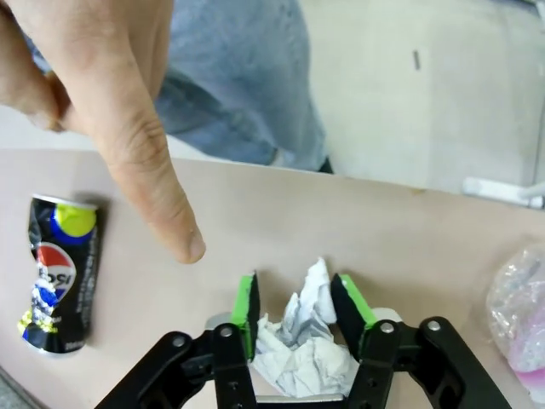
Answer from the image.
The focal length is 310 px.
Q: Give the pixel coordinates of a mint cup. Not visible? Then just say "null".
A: null
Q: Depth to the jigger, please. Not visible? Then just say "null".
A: null
